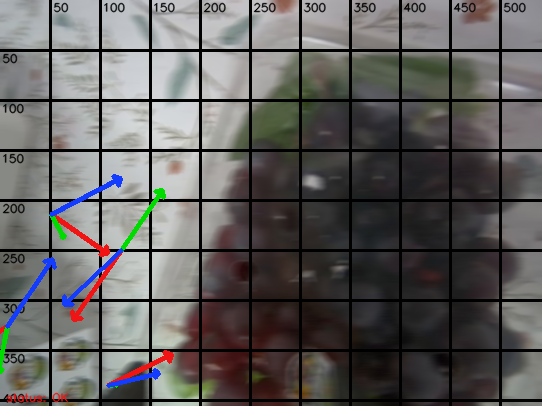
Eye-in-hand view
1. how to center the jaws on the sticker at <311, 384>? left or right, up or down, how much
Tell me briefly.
Jog 2.9 centimetres right and 1.2 centimetres down.
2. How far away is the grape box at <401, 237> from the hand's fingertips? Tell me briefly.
7.5 centimetres, roughly.
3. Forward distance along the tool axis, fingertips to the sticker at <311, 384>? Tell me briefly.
0.7 centimetres in the pointing direction.
